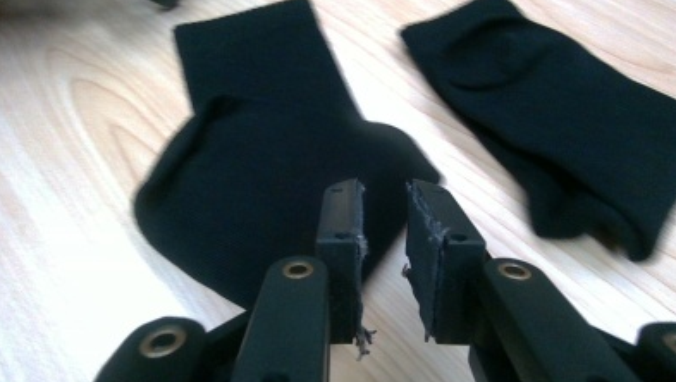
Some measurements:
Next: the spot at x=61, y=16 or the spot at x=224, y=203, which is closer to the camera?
the spot at x=224, y=203

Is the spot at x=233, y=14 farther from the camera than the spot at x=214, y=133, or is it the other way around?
the spot at x=233, y=14

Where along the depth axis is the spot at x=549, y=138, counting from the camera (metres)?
0.154 m

